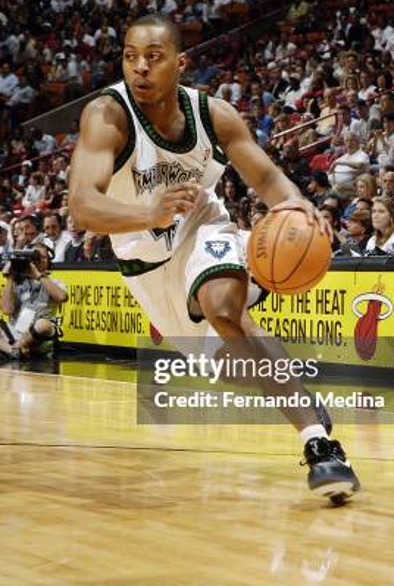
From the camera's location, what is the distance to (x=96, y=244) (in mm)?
12747

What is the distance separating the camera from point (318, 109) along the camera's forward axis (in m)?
15.1

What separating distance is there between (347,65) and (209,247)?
1102 cm

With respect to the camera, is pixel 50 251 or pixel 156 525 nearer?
pixel 156 525

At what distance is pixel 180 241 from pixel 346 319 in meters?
4.48

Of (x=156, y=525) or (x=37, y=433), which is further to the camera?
(x=37, y=433)

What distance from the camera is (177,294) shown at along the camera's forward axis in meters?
5.01

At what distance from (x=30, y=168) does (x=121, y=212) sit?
14332mm

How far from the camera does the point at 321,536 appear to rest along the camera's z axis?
3.92 metres

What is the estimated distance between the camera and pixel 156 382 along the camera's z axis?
9.99 m

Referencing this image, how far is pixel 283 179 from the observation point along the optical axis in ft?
16.2

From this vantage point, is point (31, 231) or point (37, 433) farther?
point (31, 231)

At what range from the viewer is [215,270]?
15.7 ft

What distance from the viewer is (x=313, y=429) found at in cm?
467

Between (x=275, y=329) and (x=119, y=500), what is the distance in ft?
17.3

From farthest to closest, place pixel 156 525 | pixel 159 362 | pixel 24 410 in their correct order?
pixel 159 362 > pixel 24 410 > pixel 156 525

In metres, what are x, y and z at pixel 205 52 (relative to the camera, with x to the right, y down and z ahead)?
(0.14, -4.07, 21.15)

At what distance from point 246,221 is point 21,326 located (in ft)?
7.92

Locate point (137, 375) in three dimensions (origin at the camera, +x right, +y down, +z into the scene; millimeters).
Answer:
(-493, 681, 10495)

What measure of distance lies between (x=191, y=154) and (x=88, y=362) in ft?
22.5

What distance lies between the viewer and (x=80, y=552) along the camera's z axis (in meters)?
3.70

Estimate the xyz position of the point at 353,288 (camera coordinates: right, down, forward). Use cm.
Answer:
(113, -3, 911)

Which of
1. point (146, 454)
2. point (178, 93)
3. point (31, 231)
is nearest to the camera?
point (178, 93)
